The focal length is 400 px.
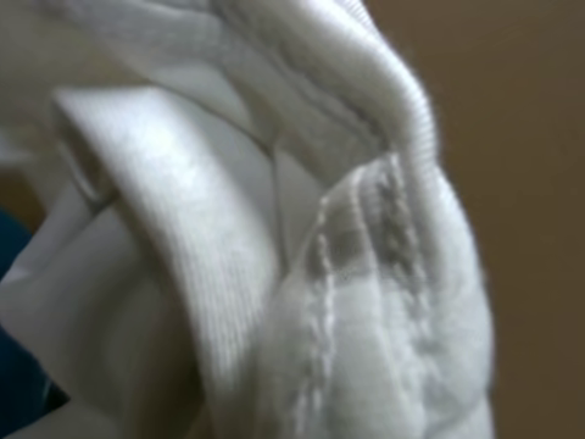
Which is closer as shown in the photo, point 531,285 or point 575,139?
point 575,139

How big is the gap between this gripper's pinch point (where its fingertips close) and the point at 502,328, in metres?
0.22

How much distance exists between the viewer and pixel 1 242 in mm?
264

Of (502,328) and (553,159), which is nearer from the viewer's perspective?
(553,159)

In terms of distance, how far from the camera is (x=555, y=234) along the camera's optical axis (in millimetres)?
248

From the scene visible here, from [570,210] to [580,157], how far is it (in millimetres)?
33

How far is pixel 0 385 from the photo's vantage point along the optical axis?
231mm

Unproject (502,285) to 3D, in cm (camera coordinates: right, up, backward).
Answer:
(13.9, -4.4, -25.6)

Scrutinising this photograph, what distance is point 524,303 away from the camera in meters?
0.26

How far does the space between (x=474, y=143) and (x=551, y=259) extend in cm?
9.3

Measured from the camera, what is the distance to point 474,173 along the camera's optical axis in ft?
0.81

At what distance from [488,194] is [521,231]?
0.03m

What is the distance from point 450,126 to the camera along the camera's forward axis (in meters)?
0.24

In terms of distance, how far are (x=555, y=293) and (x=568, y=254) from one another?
0.03m

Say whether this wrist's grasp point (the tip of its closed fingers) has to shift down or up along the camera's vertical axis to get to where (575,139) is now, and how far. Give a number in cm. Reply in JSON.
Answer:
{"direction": "up", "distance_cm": 8.2}

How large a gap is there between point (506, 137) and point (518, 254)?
0.08m

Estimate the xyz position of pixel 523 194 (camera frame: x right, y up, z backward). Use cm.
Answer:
(14.7, 1.6, -24.5)

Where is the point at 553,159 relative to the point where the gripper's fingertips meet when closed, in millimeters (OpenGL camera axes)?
(159, 71, -141)

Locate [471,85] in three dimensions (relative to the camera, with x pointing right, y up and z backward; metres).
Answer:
(0.108, 0.081, -0.234)

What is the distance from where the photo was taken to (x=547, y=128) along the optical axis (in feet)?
0.76

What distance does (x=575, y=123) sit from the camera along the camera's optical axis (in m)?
0.23

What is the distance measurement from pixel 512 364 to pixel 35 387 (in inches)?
11.97

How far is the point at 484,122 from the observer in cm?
23.8
